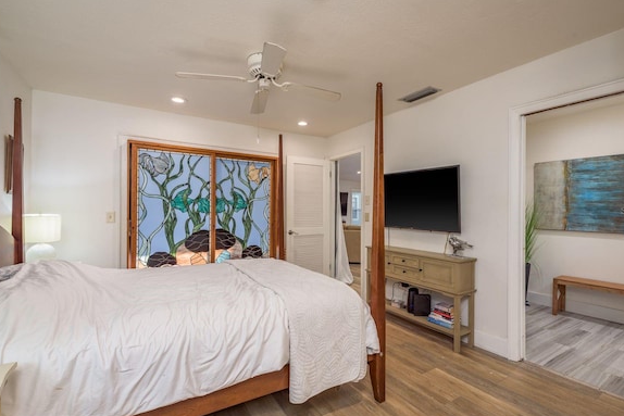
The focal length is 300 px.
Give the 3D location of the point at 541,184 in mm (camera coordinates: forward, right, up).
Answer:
(3886, 3029, 313)

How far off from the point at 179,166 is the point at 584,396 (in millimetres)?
4372

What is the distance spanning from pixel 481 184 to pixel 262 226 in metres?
2.88

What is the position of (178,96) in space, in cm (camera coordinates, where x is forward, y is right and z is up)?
(314, -140, 118)

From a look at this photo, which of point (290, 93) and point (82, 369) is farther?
point (290, 93)

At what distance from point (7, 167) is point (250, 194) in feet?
8.09

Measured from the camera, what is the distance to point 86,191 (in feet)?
10.7

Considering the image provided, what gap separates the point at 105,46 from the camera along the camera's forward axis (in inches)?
86.6

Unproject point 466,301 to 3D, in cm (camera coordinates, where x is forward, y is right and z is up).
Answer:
(287, 151, -91)

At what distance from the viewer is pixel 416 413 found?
1861 mm

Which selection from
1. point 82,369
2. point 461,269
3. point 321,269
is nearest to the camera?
point 82,369

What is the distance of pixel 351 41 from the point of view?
6.96 feet

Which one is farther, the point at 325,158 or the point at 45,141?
the point at 325,158

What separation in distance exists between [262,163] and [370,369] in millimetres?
3197

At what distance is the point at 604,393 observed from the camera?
6.66 ft

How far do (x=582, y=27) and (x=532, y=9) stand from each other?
1.64 ft

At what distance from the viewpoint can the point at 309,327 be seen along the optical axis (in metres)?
1.71

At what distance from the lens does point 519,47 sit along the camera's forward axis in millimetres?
2195

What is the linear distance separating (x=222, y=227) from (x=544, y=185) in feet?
14.1

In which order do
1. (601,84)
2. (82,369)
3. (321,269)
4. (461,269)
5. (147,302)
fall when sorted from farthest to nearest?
(321,269), (461,269), (601,84), (147,302), (82,369)

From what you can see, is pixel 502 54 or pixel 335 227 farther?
pixel 335 227

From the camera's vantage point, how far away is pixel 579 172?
11.6 ft

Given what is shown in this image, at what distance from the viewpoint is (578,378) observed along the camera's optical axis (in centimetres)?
222
